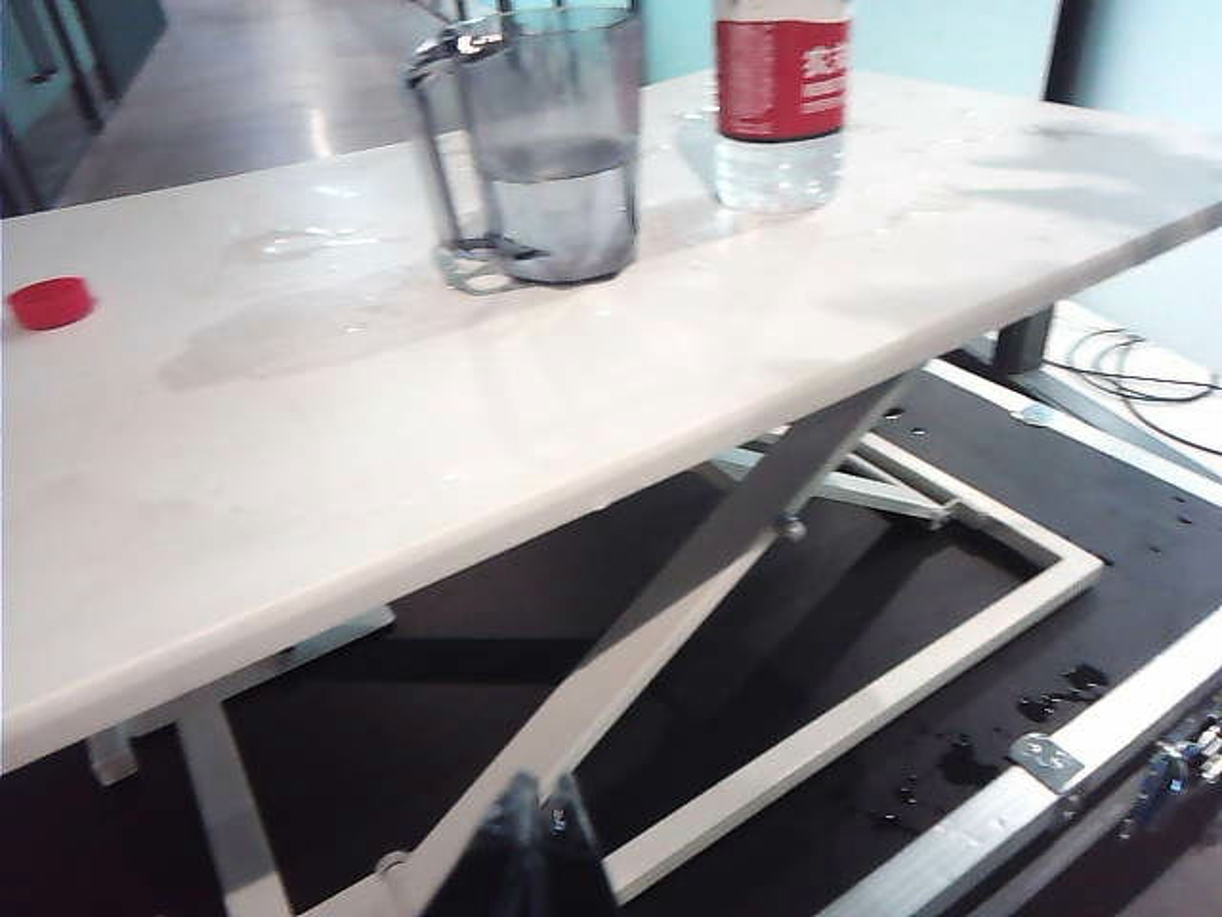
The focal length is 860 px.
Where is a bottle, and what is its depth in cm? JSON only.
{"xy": [783, 48], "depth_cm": 41.3}
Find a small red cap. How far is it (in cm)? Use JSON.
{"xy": [48, 304], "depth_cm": 38.8}
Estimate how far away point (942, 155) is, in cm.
52.5
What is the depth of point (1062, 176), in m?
0.476
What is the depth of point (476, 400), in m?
0.312
